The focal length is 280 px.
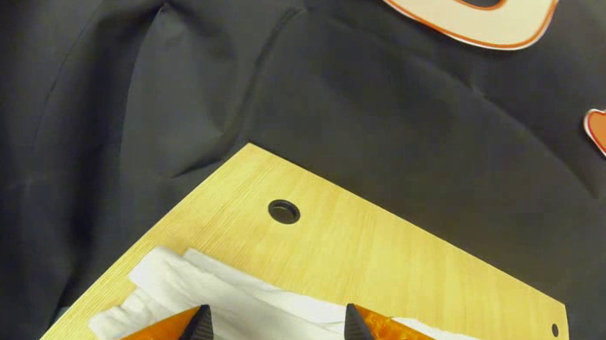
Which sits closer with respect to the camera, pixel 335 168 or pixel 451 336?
pixel 451 336

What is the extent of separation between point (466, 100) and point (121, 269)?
1.836 feet

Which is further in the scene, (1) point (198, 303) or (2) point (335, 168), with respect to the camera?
(2) point (335, 168)

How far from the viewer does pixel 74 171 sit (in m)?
0.45

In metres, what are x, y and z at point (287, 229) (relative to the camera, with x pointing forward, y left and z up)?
(0.447, 0.025, -0.112)

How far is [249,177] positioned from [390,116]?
0.956 feet

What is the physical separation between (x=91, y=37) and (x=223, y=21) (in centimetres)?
22.0

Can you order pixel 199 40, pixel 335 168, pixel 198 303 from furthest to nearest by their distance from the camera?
pixel 335 168 → pixel 199 40 → pixel 198 303

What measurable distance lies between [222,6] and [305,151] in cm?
35.6

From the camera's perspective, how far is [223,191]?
18.45 inches

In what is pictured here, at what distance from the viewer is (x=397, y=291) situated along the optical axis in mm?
408

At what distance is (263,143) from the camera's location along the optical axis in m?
0.58

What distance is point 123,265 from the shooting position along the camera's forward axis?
0.915 ft

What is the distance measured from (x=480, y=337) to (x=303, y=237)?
0.43 meters

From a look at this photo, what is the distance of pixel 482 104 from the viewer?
35.8cm

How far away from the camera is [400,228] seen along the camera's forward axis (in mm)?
562

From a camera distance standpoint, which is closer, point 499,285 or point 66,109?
point 66,109

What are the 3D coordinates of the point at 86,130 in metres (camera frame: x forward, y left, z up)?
(0.413, 0.414, 0.102)

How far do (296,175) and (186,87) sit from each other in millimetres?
302

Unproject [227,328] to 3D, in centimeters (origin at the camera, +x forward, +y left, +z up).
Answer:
(26.2, 8.4, -20.7)

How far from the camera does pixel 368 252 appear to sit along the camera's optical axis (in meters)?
0.47

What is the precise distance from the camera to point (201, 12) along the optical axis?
0.37m

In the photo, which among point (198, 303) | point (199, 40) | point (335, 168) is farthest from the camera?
point (335, 168)
